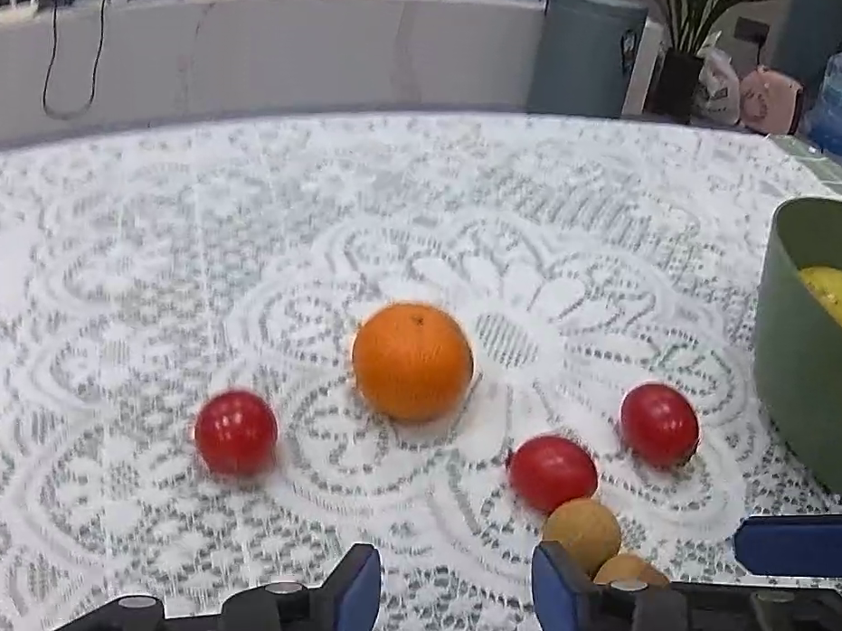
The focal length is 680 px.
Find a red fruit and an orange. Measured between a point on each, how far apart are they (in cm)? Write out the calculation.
Red fruit: at (656, 420), depth ≈ 26.0 cm
Orange: at (409, 352), depth ≈ 25.0 cm
Gap across the image ≈ 10.0 cm
Depth gap = 26.0 - 25.0 = 1.0 cm
Straight-line distance = √(gap across the image² + depth gap²) = √(10.0² + 1.0²) = 10.0 cm
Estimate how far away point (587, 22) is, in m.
1.436
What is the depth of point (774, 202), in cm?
51.6
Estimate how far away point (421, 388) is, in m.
0.251
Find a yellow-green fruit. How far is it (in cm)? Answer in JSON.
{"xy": [837, 290], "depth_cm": 28.5}
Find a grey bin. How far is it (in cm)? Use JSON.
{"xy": [590, 29], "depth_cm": 144.7}
